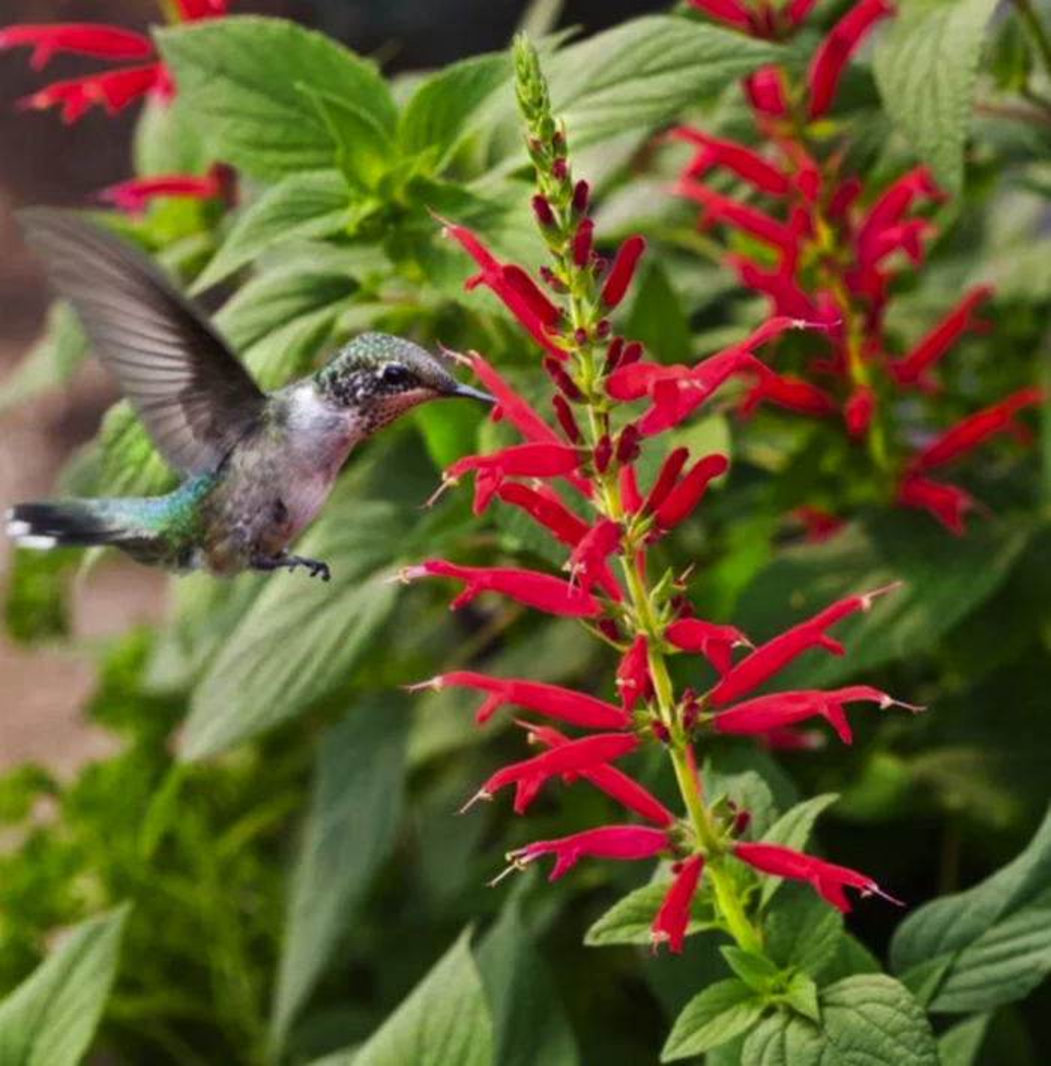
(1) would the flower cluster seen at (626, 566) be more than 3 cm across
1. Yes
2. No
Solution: 1.
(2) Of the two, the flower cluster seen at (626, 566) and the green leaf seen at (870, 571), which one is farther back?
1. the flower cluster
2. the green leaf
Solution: 2.
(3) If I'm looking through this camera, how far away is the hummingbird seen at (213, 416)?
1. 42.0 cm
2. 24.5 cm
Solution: 1.
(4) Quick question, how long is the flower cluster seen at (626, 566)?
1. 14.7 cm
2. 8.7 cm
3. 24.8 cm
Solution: 1.
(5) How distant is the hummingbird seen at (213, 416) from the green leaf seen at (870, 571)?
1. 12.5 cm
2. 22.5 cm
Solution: 2.
